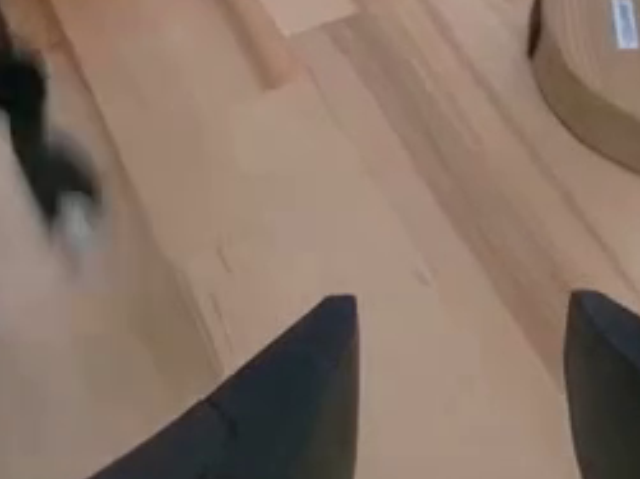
The image puts pixel (164, 205) at a depth of 355 millimeters.
The actual distance between pixel (164, 205) and pixel (291, 62) is close to 95 millimeters.
From the lens, pixel (623, 436) is about 85 millimeters away.
The z-distance from the camera to pixel (90, 80) is 392 millimeters.
In this image, the depth of pixel (118, 284) is roughly 338 millimeters.
